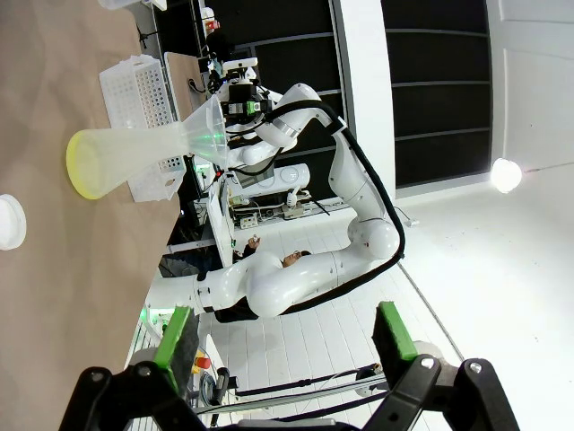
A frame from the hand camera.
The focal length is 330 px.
If I'm looking through this camera, how far away is the spot at pixel column 9, row 277? Use feet. -> 0.7ft
If I'm looking through this camera, how far away is the spot at pixel column 407, row 182? Use feet. -> 17.3ft
If I'm looking through this camera, how far away is the spot at pixel column 282, row 76? Use feet. -> 14.3ft
If I'm looking through this camera, how far away is the spot at pixel column 448, row 347? Use feet. -> 8.5ft
If I'm looking through this camera, how far away is the spot at pixel column 534, row 113? Use feet. -> 12.0ft
If I'm looking through this camera, how far away is the spot at pixel column 128, row 76? Use feet. -> 1.6ft
How far is it from the spot at pixel column 282, row 76 over to the spot at pixel column 407, row 182? Use feet. -> 8.9ft
